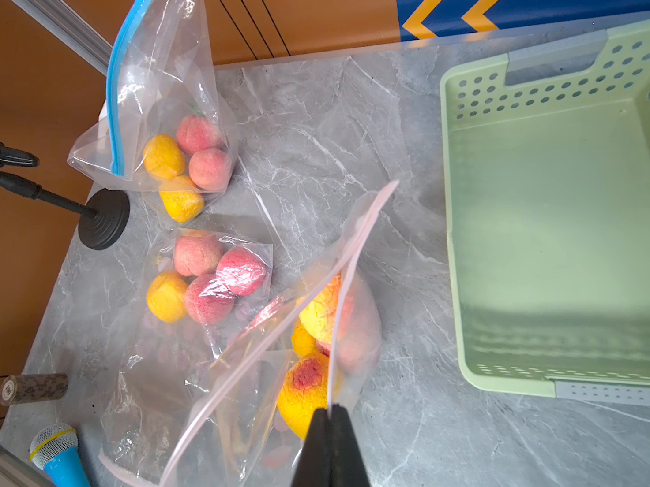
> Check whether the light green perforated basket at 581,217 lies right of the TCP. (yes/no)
yes
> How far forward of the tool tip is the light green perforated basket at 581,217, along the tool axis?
0.234 metres
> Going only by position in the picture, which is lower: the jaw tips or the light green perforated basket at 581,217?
the jaw tips
